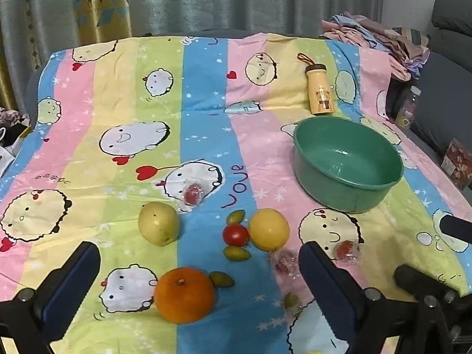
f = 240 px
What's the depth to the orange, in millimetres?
approximately 212 millimetres

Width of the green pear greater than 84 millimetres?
no

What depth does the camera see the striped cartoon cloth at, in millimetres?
approximately 596 millimetres

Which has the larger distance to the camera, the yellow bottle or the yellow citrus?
the yellow bottle

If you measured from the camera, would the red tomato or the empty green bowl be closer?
the red tomato

